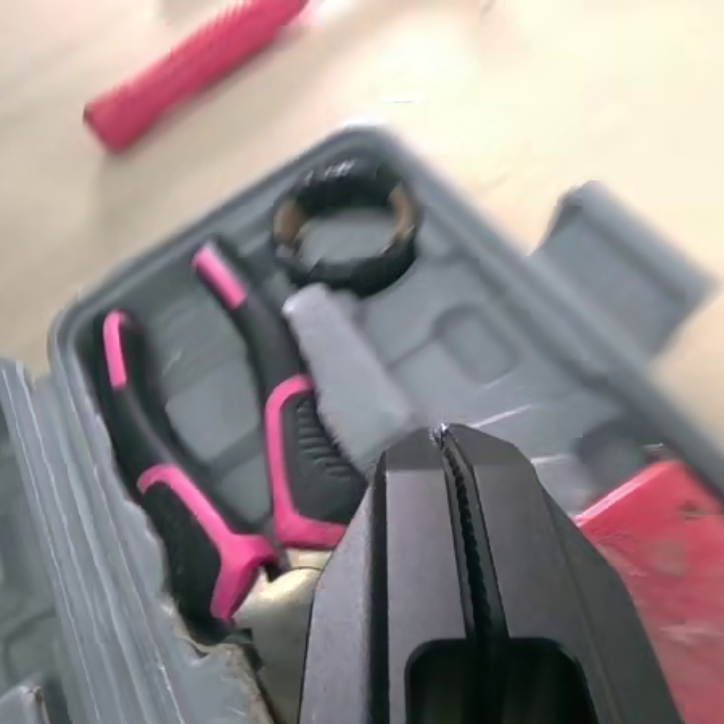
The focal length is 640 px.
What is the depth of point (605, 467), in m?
0.139
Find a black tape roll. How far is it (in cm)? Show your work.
Pixel: (349, 184)
Edge pixels: (273, 217), (417, 233)
Size in pixels = sqrt((417 - 273)^2 + (233 - 217)^2) = 145 px
Actual size: about 4.5 cm
Distance from the camera = focal length * actual size / size in pixels = 640 * 4.5 / 145 = 19.9 cm
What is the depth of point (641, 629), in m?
0.062
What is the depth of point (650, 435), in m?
0.135
